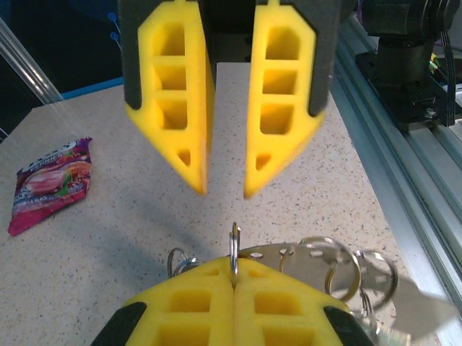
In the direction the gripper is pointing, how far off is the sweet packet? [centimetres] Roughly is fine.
The axial distance from the jaws to the sweet packet is 29 cm.
